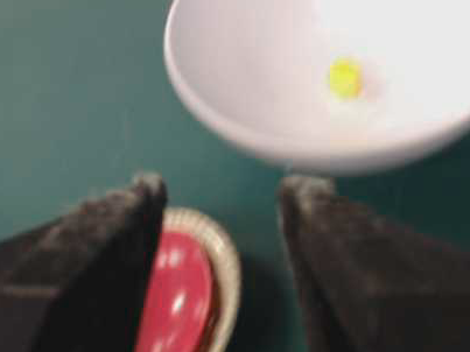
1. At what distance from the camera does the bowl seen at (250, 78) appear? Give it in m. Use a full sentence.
The camera sees the bowl seen at (250, 78) at a depth of 0.358 m.
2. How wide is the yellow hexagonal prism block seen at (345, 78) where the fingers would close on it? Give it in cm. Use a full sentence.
In reality, the yellow hexagonal prism block seen at (345, 78) is 1.6 cm wide.
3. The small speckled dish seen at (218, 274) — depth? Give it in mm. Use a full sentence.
The range from the camera to the small speckled dish seen at (218, 274) is 301 mm.
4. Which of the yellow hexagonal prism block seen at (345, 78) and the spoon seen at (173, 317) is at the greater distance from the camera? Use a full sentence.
Of the yellow hexagonal prism block seen at (345, 78) and the spoon seen at (173, 317), the one sitting further away is the yellow hexagonal prism block.
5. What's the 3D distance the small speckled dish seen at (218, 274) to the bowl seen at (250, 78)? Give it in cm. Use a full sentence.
The straight-line distance between the small speckled dish seen at (218, 274) and the bowl seen at (250, 78) is 10.3 cm.
